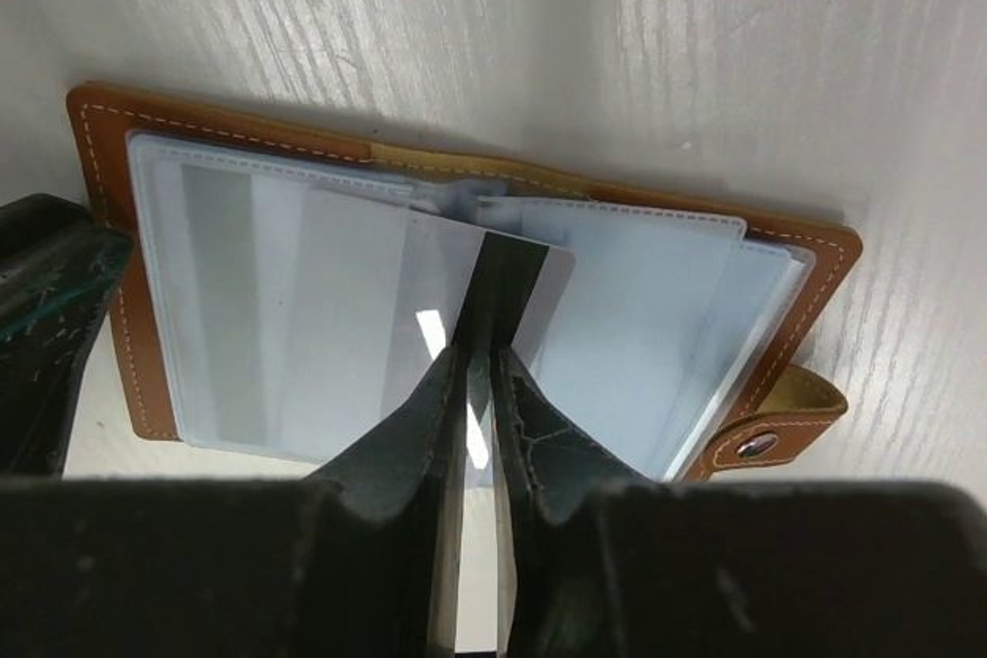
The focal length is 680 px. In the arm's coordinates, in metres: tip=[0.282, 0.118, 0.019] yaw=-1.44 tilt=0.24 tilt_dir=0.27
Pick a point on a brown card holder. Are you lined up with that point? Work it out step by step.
Brown card holder: pixel (789, 405)
Where the gripper would land: (477, 335)
Error right in the picture ≈ 0.080 m
Error up in the picture ≈ -0.028 m
Picture right, in the arm's axes = (cos(yaw), sin(yaw)) = (cos(-1.44), sin(-1.44)) = (0.130, -0.991)
Picture up, in the arm's axes = (-sin(yaw), cos(yaw)) = (0.991, 0.130)
Move = error right · picture right + error up · picture up = 0.080 · (0.130, -0.991) + (-0.028) · (0.991, 0.130) = (-0.017, -0.083) m
New position = tip + move = (0.282, 0.118) + (-0.017, -0.083) = (0.265, 0.035) m
Distance to move = √((-0.017)² + (-0.083)²) = 0.085 m
Lined up (within 0.02 m)? 0.085 ≥ 0.02, so no
